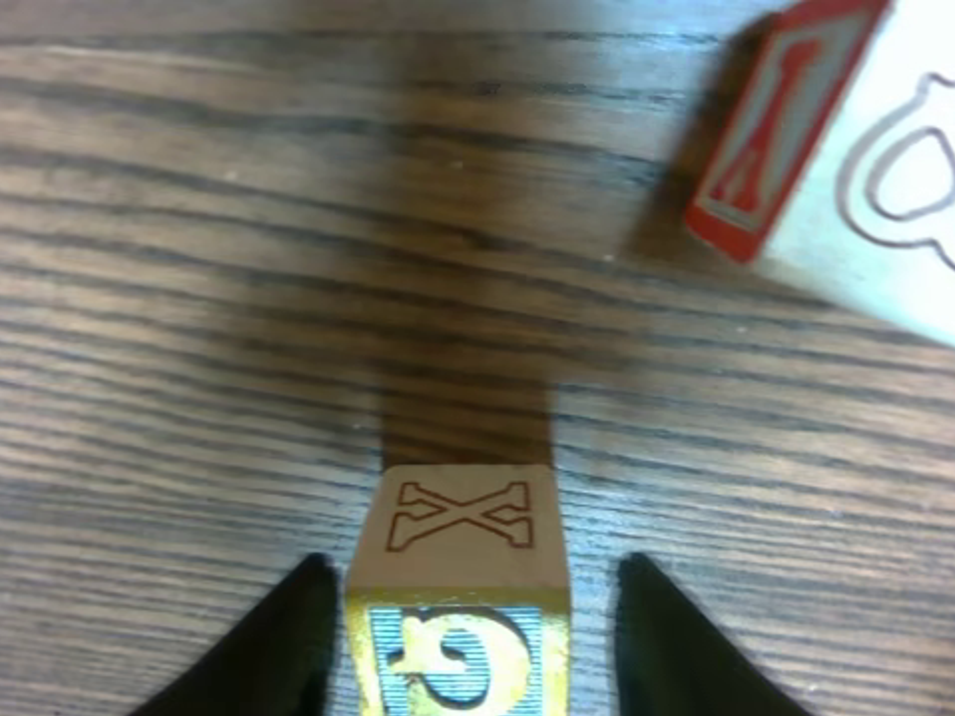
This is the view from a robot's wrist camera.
Operator: What direction, left or right, puts the gripper in line with the red-and-white letter block?
[A] left
[B] right
Robot: [B] right
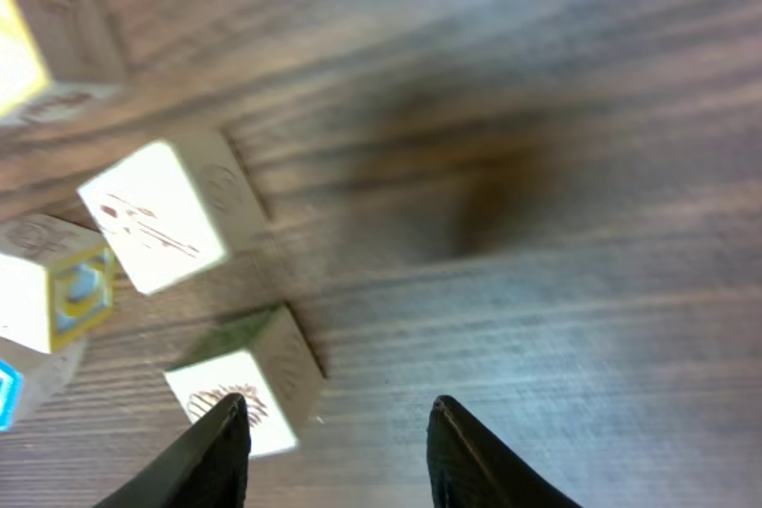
Operator: What direction, left or right, puts the gripper in line with the block at (x=37, y=265)?
[A] right
[B] left
Robot: [B] left
